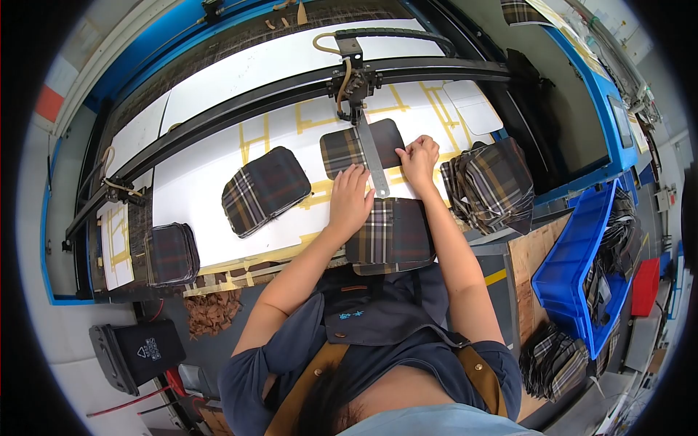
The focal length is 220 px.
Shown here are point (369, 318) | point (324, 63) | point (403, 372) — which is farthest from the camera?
point (324, 63)

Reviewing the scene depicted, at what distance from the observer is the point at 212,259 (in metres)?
0.464

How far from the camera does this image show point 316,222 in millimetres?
493

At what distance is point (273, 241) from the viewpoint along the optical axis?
1.569ft

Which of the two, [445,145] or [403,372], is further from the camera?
[445,145]

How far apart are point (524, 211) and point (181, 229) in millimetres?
821

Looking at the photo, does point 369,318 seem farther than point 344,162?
No

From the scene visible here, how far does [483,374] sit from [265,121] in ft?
2.308

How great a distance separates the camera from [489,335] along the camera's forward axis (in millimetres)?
262

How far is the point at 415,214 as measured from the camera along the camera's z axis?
491 millimetres

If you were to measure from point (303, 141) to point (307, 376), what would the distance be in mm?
496

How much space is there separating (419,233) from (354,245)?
0.146 metres

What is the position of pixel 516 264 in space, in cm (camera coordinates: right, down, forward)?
(43.9, 13.4, 50.7)

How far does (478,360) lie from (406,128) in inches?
20.31

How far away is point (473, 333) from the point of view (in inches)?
11.24

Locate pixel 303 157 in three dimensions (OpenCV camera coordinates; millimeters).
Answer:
(-137, -144, 517)

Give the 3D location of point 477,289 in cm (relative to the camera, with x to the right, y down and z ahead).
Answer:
(21.9, 13.7, 36.1)

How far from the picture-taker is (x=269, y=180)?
45.8 cm

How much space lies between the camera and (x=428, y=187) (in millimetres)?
452

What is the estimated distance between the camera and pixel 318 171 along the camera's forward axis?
510 millimetres

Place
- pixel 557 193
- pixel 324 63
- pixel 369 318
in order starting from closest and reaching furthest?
pixel 369 318, pixel 557 193, pixel 324 63

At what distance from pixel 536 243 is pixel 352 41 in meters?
0.711

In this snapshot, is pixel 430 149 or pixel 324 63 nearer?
pixel 430 149
